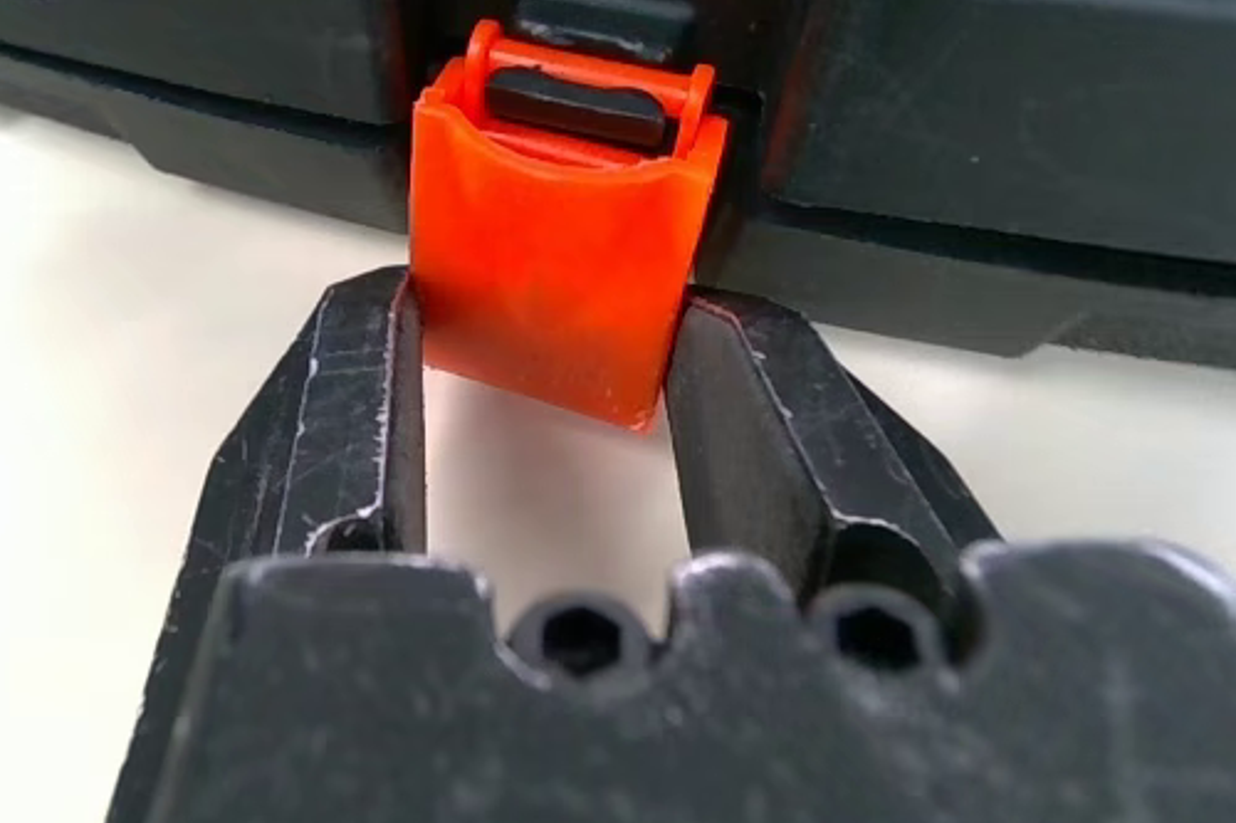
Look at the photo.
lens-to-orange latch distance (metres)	0.085
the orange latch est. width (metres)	0.025
